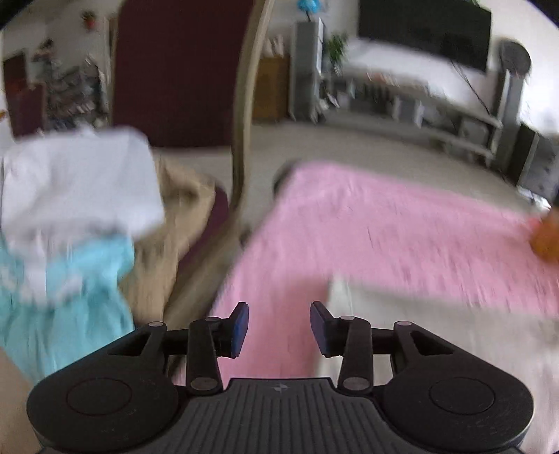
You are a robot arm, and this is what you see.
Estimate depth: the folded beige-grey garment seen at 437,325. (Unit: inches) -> 10.0 in
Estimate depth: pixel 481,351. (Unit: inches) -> 8.7 in
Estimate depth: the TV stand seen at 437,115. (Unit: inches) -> 69.2 in
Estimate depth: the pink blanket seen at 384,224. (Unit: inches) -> 15.3 in
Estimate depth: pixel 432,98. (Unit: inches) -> 64.6 in
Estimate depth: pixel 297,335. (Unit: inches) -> 9.9 in
